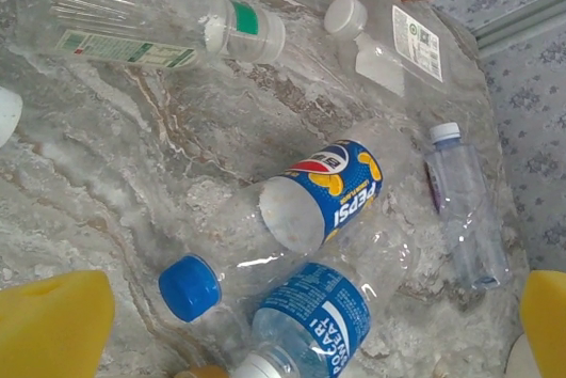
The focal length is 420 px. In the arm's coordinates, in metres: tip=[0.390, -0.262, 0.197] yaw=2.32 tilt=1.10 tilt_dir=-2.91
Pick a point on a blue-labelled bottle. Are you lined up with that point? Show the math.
Blue-labelled bottle: pixel (279, 219)
Spot straight below the gripper: (72, 315)
Gap right in the picture ≈ 0.084 m
Gap up in the picture ≈ 0.054 m
Picture right, in the arm's axes = (cos(yaw), sin(yaw)) = (cos(2.32), sin(2.32)) = (-0.681, 0.732)
Picture up, in the arm's axes = (-sin(yaw), cos(yaw)) = (-0.732, -0.681)
Move = gap right * picture right + gap up * picture up = 0.084 * (-0.681, 0.732) + 0.054 * (-0.732, -0.681) = (-0.097, 0.025) m
Goal = tip + move = (0.390, -0.262) + (-0.097, 0.025) = (0.293, -0.237) m
Length of the move = sqrt((-0.097)^2 + 0.025^2) = 0.100 m
Lined up (within 0.02 m)? 0.100 >= 0.02, so no
